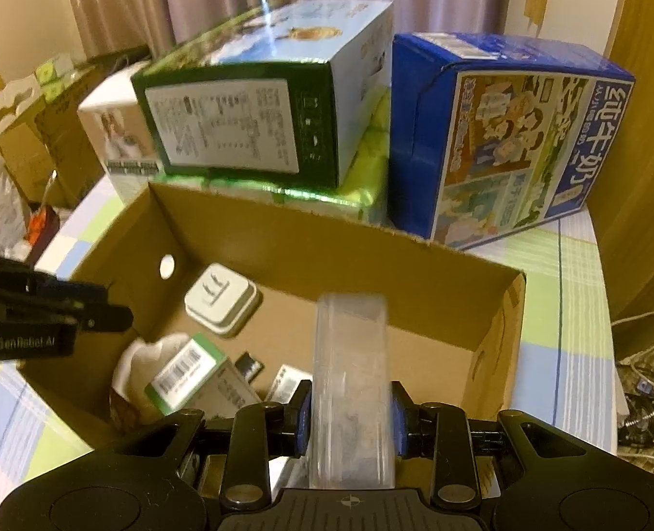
### If I'm looking through this camera, how far away is the spot at pixel (299, 424)?
Maybe 0.095 m.

### Is the spot at pixel (617, 287) more in the foreground than the spot at pixel (393, 176)? Return a boolean.
false

### From where this photo was taken, how far away is the spot at pixel (626, 435)?
0.481 m from the camera.

### Please verify whether the lens is less than 0.5 m from the spot at pixel (230, 102). Return a boolean.
true

### Give me the range from the camera to the spot at pixel (270, 82).
The depth is 0.256 m.

### If I'm looking through this camera, how far away is the spot at pixel (265, 393)?
Approximately 0.315 m.

